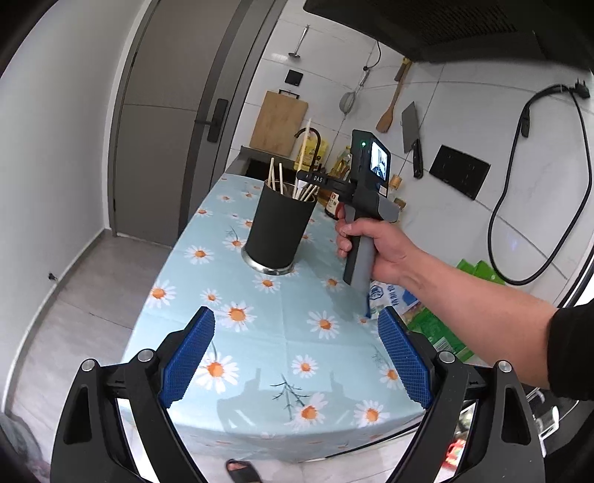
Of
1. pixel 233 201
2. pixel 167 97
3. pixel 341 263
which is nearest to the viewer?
pixel 341 263

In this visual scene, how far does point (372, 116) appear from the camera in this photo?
877 millimetres

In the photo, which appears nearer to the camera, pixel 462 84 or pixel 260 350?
pixel 260 350

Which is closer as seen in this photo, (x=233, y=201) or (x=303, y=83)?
(x=233, y=201)

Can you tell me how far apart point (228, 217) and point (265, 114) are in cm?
90.6

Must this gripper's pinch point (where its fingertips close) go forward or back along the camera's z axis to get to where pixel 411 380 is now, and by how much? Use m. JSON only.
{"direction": "back", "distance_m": 0.055}

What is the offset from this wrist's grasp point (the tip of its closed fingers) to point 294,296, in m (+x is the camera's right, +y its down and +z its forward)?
(-0.007, 0.057, 0.306)

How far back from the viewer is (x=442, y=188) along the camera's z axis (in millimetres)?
465

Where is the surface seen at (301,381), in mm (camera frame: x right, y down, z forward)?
(5, 188, 287)

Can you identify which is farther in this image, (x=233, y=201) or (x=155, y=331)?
(x=233, y=201)

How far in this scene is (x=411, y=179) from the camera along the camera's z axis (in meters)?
0.586

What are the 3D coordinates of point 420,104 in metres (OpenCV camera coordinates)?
(0.399, -0.468, 0.560)

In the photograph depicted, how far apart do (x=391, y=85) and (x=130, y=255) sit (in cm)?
196.9

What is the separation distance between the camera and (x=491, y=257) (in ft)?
0.889

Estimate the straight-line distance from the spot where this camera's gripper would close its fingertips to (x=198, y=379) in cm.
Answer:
21.1

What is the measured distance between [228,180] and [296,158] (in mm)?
636

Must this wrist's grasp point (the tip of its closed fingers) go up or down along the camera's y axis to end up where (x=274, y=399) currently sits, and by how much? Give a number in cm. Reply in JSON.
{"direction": "down", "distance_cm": 16.2}

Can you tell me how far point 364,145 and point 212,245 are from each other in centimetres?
36.2

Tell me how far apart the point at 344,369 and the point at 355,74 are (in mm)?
1488

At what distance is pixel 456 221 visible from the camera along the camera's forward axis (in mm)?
413

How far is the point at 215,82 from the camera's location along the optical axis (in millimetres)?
1049

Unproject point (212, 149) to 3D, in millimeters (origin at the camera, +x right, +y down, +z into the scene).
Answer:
(-545, -624, 1289)

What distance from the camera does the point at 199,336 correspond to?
0.096 meters

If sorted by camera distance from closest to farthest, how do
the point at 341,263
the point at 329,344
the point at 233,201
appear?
the point at 329,344 → the point at 341,263 → the point at 233,201

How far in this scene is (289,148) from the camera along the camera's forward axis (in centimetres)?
131.3

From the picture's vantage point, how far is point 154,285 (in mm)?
328

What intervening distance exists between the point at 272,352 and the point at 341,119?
136.3 centimetres
